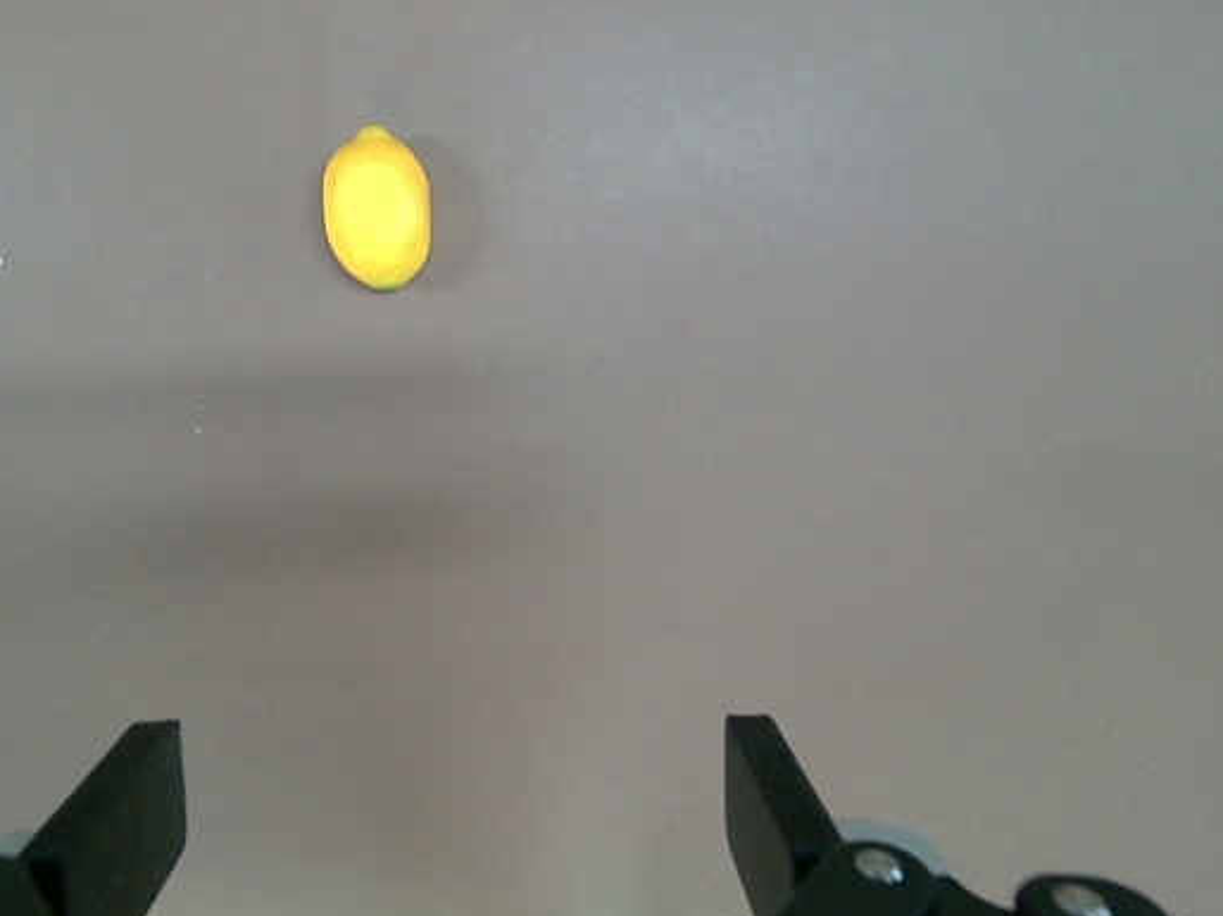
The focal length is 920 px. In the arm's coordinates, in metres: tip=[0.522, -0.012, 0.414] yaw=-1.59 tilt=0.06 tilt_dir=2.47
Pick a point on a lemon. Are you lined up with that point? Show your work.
Lemon: at (374, 174)
Where the gripper would land: (513, 388)
Error right in the picture ≈ -0.072 m
Error up in the picture ≈ 0.126 m
Picture right, in the arm's axes = (cos(yaw), sin(yaw)) = (cos(-1.59), sin(-1.59)) = (-0.019, -1.000)
Picture up, in the arm's axes = (-sin(yaw), cos(yaw)) = (1.000, -0.019)
Move = error right × picture right + error up × picture up = -0.072 × (-0.019, -1.000) + 0.126 × (1.000, -0.019) = (0.127, 0.070) m
Target = tip + move = (0.522, -0.012) + (0.127, 0.070) = (0.649, 0.058) m
Length of the move = √(0.127² + 0.070²) = 0.145 m
Lined up (within 0.02 m)? 0.145 ≥ 0.02, so no
